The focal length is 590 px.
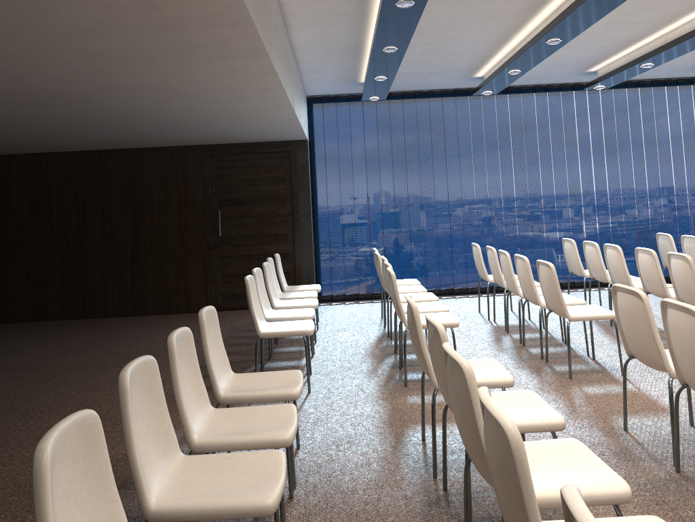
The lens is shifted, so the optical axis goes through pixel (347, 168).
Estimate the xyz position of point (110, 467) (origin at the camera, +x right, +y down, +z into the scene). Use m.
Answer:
(-0.69, 0.86, 1.73)

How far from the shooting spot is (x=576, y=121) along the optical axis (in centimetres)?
934

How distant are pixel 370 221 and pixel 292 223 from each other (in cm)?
117

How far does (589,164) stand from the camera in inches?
361

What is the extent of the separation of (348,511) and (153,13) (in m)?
2.61

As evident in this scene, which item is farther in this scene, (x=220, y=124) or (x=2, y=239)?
(x=2, y=239)

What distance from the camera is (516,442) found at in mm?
1393

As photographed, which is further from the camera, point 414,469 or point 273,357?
point 273,357

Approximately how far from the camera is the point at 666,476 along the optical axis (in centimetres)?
297

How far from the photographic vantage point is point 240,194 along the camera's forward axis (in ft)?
29.0

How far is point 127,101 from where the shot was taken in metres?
5.31

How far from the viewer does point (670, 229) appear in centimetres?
910

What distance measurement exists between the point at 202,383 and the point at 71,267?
6.70 metres

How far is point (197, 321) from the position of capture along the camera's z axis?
8009 mm

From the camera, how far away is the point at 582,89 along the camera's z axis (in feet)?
30.3

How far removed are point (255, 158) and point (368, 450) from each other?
5.89 metres

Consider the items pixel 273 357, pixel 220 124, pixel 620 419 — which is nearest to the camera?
pixel 620 419

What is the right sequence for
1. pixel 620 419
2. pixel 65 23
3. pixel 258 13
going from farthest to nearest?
pixel 620 419, pixel 258 13, pixel 65 23

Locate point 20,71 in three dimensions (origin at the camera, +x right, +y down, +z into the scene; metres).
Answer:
(-2.23, -0.67, 4.06)

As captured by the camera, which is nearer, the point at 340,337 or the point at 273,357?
the point at 273,357

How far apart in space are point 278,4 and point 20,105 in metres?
2.45

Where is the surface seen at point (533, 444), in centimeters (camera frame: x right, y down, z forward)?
(72, 106, 229)

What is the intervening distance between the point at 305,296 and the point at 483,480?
12.2 feet
